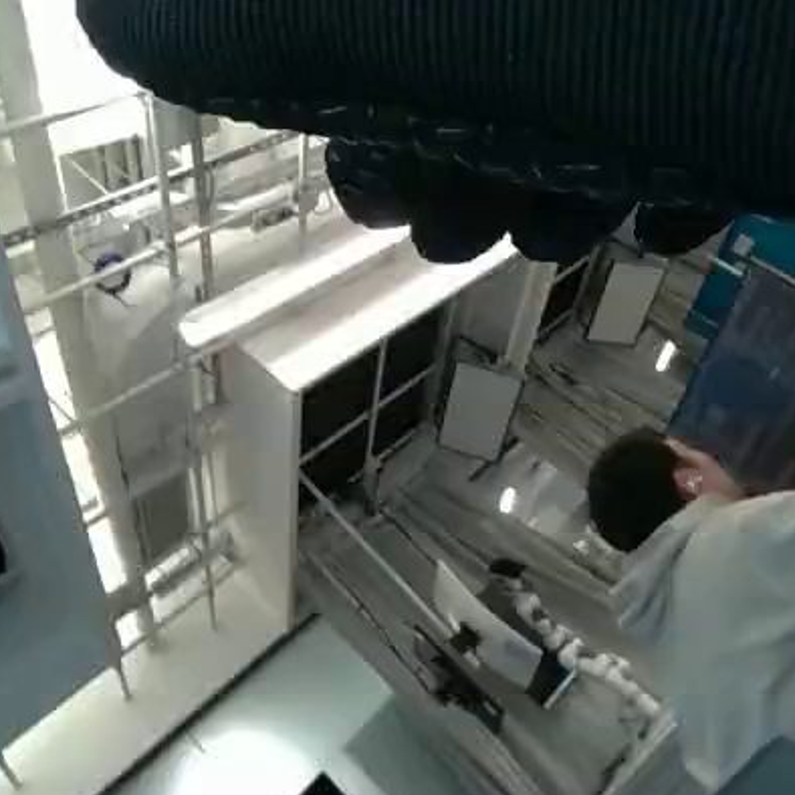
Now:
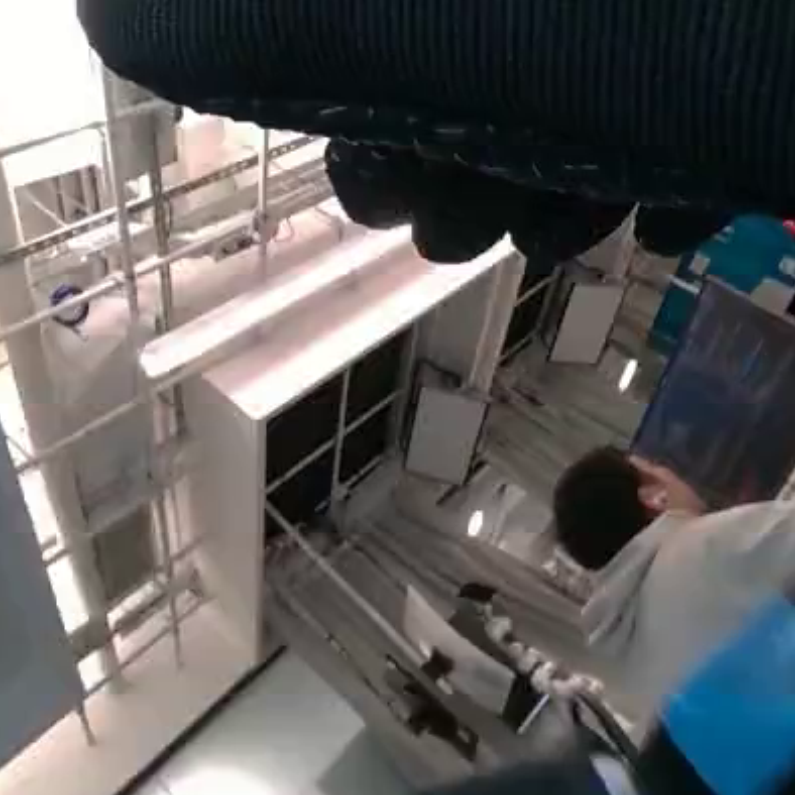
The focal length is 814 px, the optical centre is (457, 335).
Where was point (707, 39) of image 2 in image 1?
on the gripper
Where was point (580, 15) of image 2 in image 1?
on the gripper
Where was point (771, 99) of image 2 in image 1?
on the gripper
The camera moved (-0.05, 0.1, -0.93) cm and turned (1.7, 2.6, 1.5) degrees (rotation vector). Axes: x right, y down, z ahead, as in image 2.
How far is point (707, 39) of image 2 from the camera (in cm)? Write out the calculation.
Same point in image 1: it moves with the camera, so can't triangulate
Depth by eye ≈ 5.8 cm
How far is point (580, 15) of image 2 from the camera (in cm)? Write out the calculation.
Same point in image 1: it moves with the camera, so can't triangulate
Depth by eye ≈ 6.2 cm
